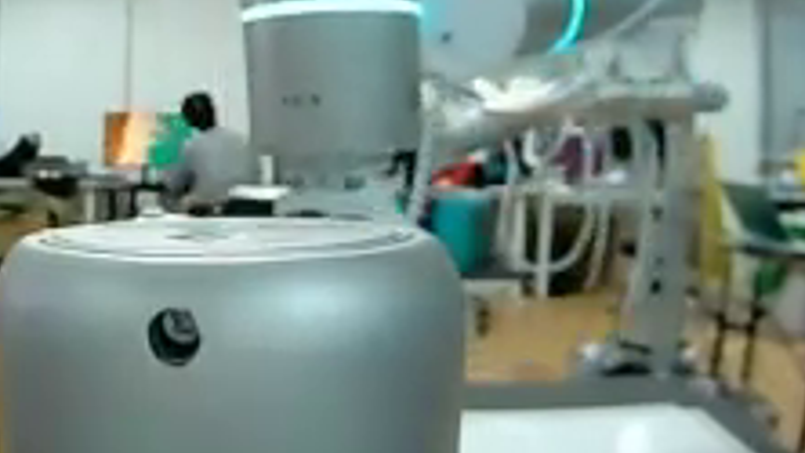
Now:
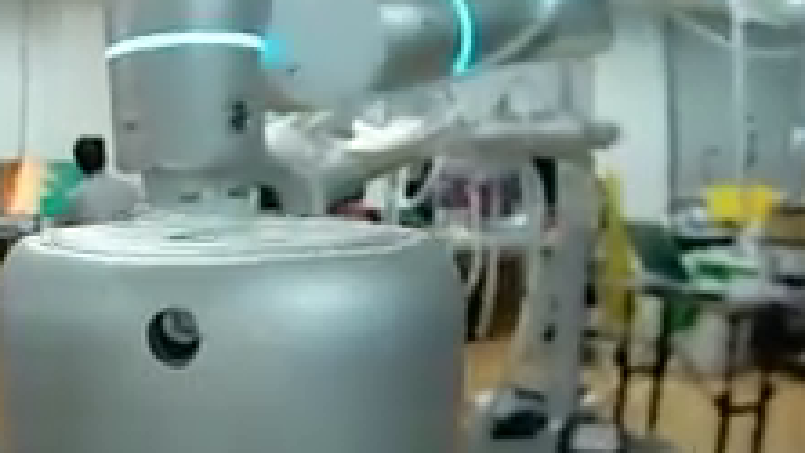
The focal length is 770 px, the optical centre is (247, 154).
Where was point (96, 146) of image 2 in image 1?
[204, 102]
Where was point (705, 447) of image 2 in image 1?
[794, 405]
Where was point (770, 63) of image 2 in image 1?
out of view
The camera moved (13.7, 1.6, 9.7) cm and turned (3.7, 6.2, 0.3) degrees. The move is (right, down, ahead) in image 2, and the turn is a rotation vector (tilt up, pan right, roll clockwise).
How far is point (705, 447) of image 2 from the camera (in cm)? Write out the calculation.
In image 1: (794, 405)
Lens distortion: too large to triangulate
Depth by eye ≈ 239.2 cm
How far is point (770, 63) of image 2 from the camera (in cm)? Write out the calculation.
In image 1: out of view, so can't triangulate
Depth by eye ≈ 414.8 cm
